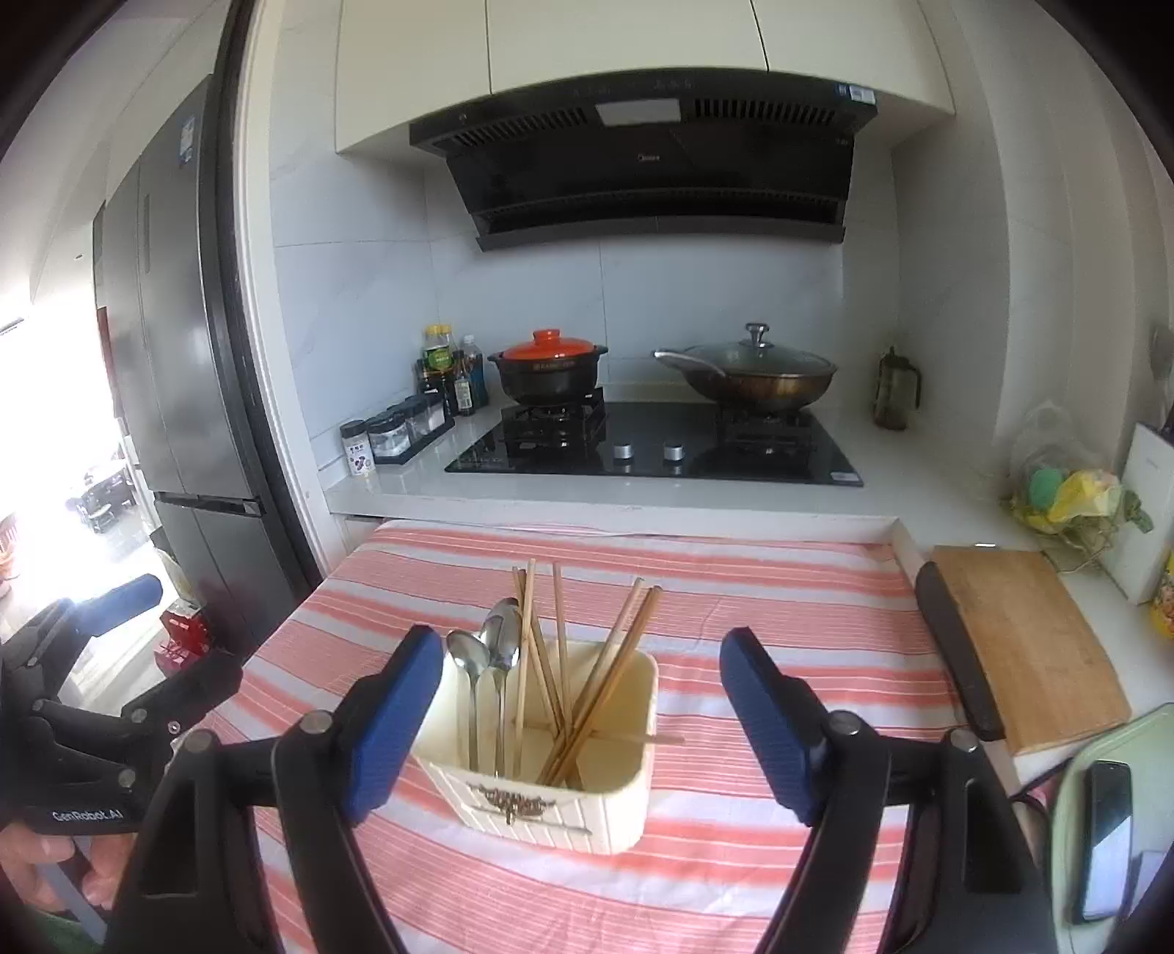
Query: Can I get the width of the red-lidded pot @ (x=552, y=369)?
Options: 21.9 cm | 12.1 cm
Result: 21.9 cm
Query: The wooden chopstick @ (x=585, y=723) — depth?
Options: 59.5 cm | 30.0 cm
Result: 30.0 cm
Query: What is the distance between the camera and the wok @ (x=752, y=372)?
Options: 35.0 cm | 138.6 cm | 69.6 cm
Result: 69.6 cm
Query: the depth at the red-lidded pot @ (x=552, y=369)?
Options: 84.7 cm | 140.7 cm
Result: 84.7 cm
